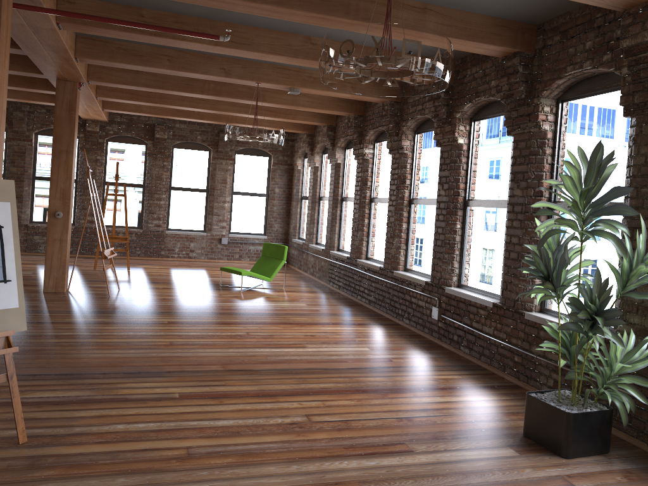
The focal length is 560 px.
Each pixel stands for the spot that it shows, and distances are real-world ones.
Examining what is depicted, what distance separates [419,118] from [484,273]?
2.51 m

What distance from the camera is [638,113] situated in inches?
172

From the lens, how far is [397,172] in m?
8.14

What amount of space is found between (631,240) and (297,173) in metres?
10.1

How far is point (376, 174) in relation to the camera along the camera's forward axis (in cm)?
937

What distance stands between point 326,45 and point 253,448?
8.19 feet

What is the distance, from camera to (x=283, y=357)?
5.62 m

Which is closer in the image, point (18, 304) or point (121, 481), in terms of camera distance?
point (121, 481)

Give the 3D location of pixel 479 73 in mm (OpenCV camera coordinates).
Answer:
(1716, -1584, 6167)

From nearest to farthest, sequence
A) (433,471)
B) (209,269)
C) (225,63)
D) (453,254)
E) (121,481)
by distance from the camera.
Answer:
(121,481)
(433,471)
(453,254)
(225,63)
(209,269)

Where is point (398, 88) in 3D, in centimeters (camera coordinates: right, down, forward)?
(51, -87, 379)

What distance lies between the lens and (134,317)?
6.94m

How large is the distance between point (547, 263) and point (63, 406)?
3.53 metres

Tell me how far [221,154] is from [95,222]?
5630mm

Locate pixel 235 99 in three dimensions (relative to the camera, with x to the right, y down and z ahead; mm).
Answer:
(-1400, -1862, 8888)

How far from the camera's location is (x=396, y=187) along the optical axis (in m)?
8.16

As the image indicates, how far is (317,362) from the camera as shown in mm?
5511

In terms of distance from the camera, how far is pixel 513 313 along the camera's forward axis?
543cm

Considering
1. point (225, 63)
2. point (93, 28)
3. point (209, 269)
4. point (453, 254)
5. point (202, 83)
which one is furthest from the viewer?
point (209, 269)

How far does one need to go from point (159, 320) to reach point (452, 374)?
3573 mm

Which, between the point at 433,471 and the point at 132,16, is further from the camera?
the point at 132,16

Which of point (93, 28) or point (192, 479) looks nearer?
point (192, 479)

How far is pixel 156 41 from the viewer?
229 inches
